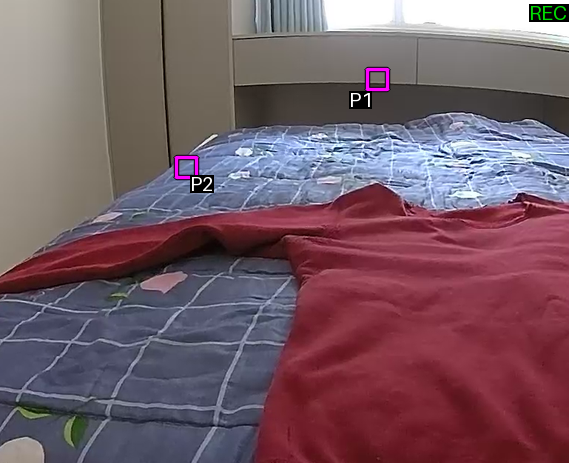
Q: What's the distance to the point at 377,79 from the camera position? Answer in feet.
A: ~6.6 feet
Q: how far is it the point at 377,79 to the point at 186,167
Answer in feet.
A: ~3.9 feet
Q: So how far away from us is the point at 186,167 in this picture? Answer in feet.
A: ~3.5 feet
